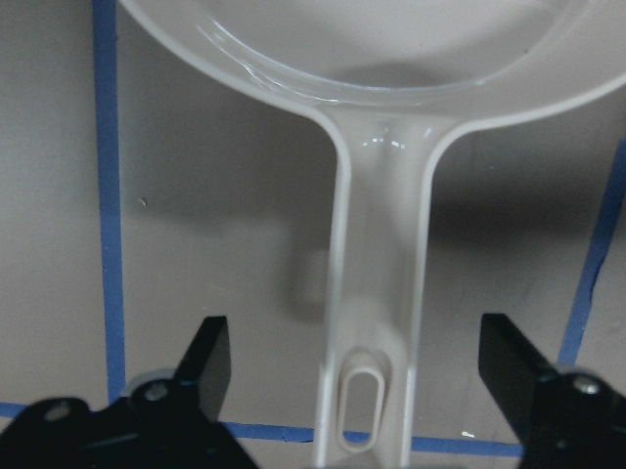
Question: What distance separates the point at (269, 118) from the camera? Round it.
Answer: around 21 cm

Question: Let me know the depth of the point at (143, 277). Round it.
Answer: around 23 cm

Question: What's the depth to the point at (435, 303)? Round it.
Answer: around 23 cm

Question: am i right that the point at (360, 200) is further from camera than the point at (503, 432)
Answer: no

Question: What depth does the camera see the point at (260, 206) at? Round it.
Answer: around 22 cm

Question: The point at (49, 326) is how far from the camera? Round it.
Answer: around 23 cm

